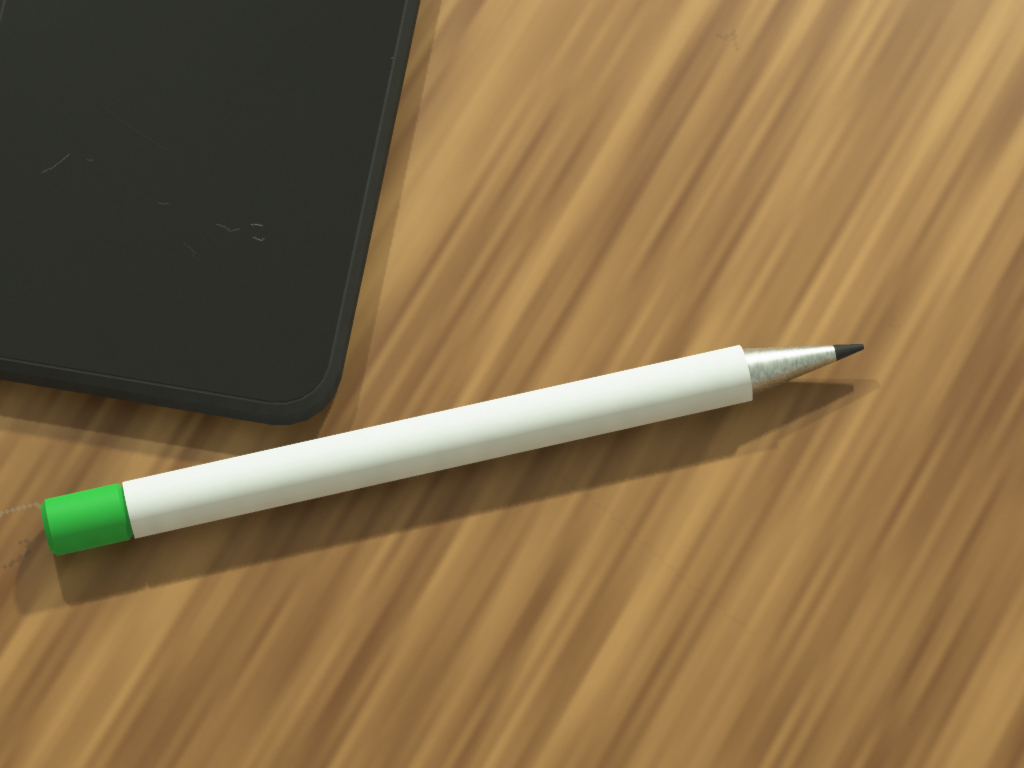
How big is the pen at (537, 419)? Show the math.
Physical size ≈ 14.7 cm
Edge pixels: (44, 529), (863, 347)
Size in pixels = √((863 - 44)² + (529 - 347)²) = 839 px
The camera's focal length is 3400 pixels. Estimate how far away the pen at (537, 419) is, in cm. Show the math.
Depth = focal length · physical size / size in pixels = 3400 · 14.7 / 839 = 59.6 cm
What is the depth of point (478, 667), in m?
0.587
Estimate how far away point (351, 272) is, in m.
0.605
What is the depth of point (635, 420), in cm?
59.6
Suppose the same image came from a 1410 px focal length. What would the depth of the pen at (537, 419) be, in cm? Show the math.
Depth = focal length · physical size / size in pixels = 1410 · 14.7 / 839 = 24.7 cm
